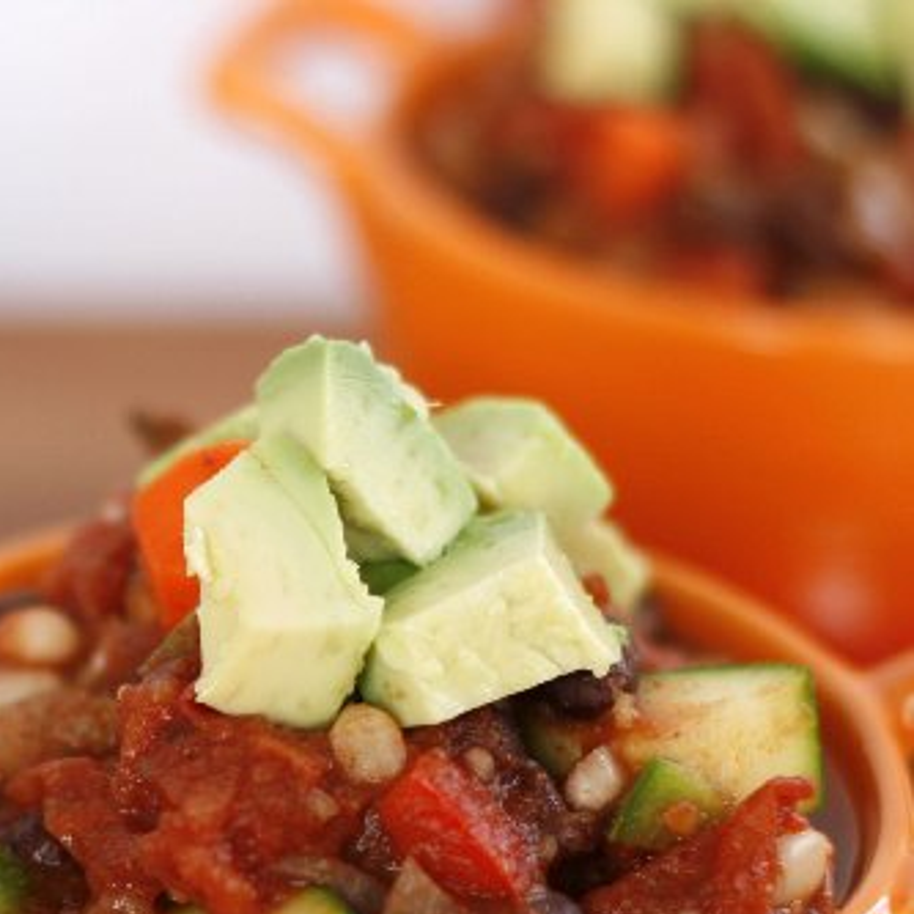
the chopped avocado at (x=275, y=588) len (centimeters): 2.5
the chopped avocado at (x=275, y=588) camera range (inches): 13.1
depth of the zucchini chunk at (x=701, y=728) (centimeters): 35.2
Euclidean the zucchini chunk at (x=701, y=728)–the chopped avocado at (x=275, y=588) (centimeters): 4.5
